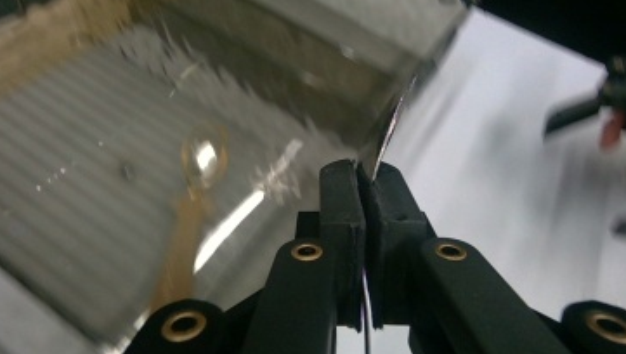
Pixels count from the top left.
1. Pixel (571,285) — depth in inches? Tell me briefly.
Depth: 9.9 inches.
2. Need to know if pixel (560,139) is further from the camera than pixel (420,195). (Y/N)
Y
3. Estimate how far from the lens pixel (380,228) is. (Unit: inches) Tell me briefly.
The camera is 3.0 inches from pixel (380,228).
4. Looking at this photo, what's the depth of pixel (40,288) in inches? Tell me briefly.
I'd estimate 7.8 inches.
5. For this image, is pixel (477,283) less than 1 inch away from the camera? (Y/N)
N
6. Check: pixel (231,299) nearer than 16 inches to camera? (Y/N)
Y
